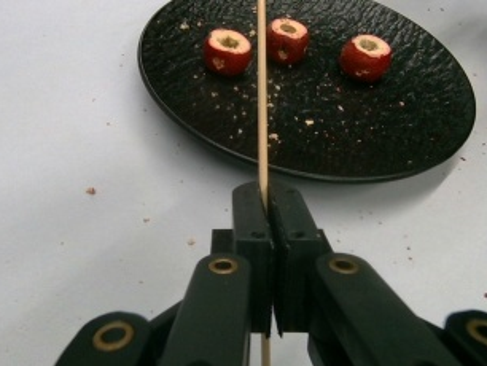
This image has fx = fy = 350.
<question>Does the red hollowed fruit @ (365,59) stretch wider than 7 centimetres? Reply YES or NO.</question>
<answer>NO</answer>
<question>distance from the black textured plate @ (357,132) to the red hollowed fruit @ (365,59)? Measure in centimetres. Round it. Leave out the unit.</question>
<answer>5</answer>
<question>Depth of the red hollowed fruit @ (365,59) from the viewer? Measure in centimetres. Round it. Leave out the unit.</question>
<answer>22</answer>
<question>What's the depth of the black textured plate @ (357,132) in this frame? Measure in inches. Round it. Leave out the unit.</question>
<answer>8</answer>
